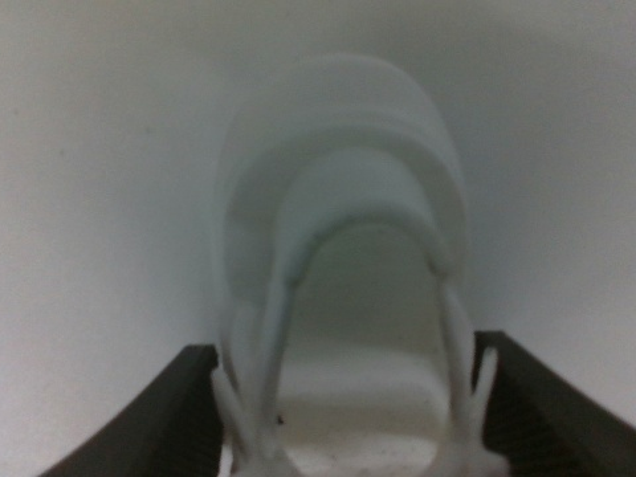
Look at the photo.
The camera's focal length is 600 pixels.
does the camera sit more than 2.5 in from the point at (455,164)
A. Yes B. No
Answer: A.
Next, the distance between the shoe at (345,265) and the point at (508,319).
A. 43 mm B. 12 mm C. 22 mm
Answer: A.
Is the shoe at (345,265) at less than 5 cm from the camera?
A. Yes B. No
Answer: B.
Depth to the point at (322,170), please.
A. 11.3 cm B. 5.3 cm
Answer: A.
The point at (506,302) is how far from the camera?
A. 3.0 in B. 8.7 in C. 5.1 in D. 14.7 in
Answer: C.
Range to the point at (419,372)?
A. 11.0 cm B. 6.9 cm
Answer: A.
